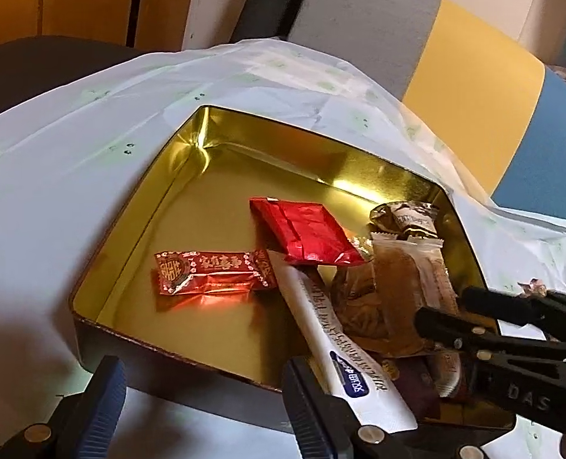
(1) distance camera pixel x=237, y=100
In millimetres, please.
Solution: ~489 millimetres
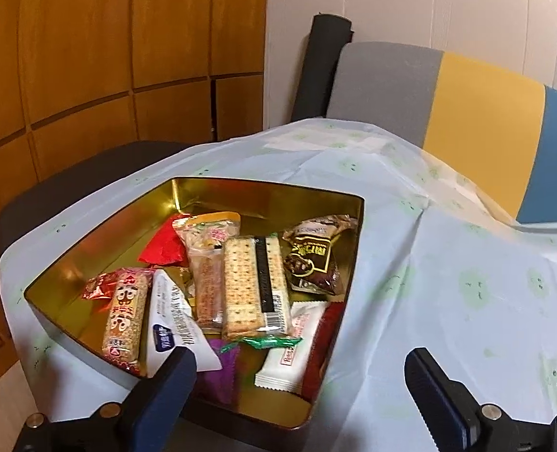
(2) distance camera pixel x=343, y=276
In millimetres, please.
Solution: ~268 millimetres
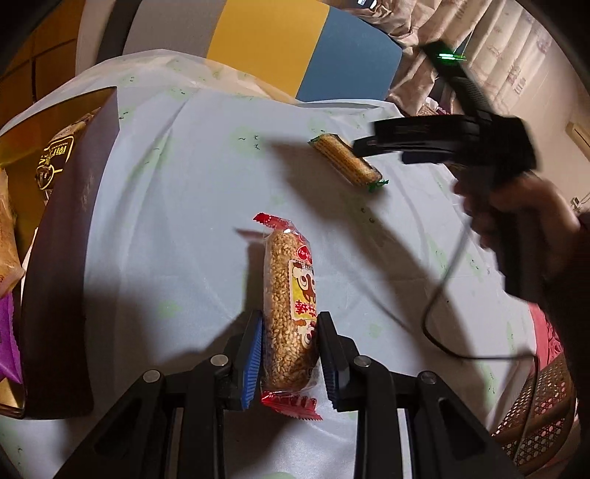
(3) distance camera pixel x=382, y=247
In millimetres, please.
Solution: ~210 millimetres
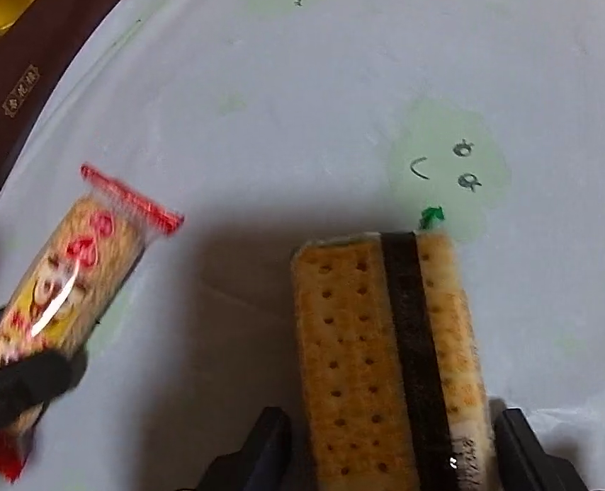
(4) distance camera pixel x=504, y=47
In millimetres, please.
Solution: ~179 millimetres
